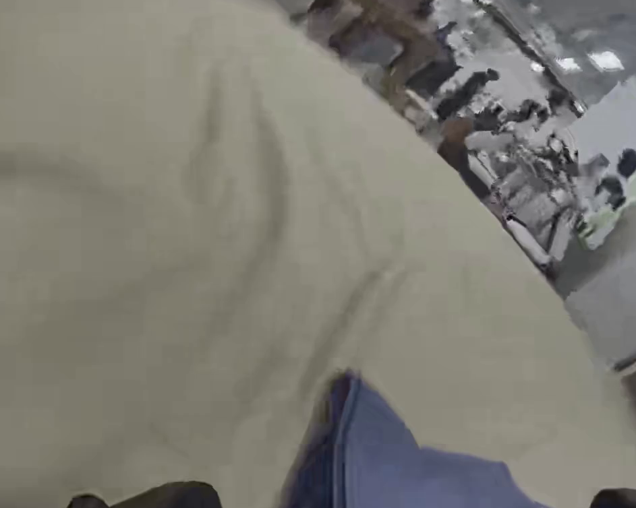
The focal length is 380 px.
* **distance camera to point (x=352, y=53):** 224.0 centimeters
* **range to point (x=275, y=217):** 26.9 centimeters
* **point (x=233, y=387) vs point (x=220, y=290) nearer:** point (x=233, y=387)
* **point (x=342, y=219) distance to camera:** 33.7 centimeters
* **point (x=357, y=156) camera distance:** 49.2 centimeters
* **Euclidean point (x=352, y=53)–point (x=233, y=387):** 247.3 centimeters
